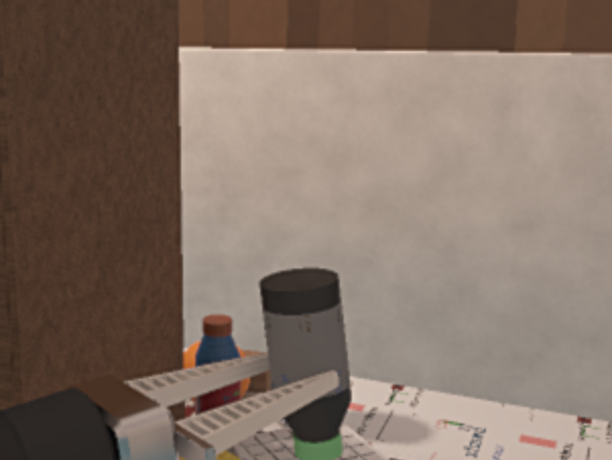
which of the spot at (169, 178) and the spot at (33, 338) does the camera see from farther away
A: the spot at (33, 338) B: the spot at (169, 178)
B: the spot at (169, 178)
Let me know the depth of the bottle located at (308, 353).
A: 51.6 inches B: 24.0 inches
B: 24.0 inches
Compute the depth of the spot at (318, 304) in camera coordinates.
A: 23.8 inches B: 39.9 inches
A: 23.8 inches
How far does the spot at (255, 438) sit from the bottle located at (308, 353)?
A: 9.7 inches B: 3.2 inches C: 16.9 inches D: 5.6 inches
C: 16.9 inches
